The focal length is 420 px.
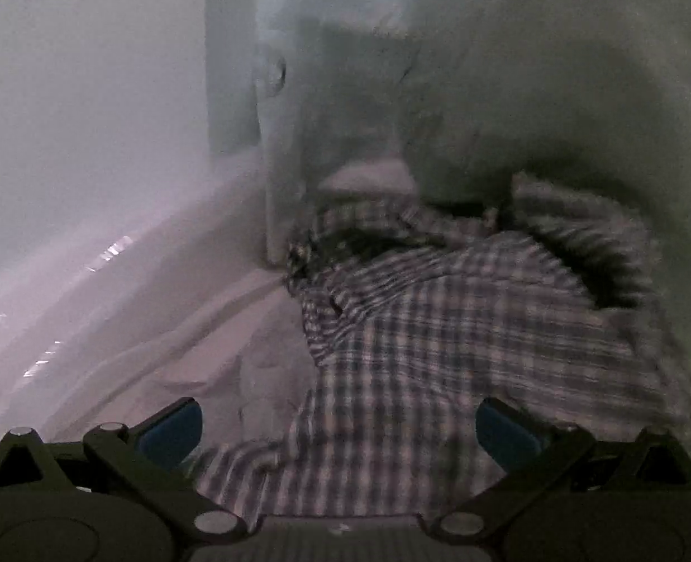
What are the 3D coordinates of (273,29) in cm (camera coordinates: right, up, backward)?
(-3.9, 13.8, -19.7)

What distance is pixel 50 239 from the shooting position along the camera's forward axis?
180 millimetres

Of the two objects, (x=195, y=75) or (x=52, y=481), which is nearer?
(x=52, y=481)

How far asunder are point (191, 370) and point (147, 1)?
0.203 metres

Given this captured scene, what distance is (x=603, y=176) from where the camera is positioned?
0.232 metres

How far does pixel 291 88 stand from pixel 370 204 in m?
0.095

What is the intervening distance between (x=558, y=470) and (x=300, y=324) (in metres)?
0.177

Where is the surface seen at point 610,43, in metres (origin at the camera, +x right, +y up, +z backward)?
(0.149, 0.134, -0.171)

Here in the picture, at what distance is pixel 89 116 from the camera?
175 millimetres

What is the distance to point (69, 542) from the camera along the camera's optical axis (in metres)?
0.043

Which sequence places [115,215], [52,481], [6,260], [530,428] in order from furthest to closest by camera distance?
[115,215], [6,260], [530,428], [52,481]

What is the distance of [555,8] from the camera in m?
0.174

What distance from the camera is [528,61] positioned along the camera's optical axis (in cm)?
20.7

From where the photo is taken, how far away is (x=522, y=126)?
0.242m

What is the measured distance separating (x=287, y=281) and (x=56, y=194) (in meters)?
0.150

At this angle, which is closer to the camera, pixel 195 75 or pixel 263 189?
pixel 195 75

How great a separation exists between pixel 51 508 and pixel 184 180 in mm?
207

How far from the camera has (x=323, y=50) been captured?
0.718ft

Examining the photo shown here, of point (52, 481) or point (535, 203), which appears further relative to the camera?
point (535, 203)

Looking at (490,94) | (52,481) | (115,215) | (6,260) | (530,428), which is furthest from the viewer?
(490,94)

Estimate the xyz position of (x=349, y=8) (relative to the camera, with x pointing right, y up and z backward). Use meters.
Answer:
(0.003, 0.159, -0.206)

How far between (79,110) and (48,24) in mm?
51

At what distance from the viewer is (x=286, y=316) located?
238 millimetres
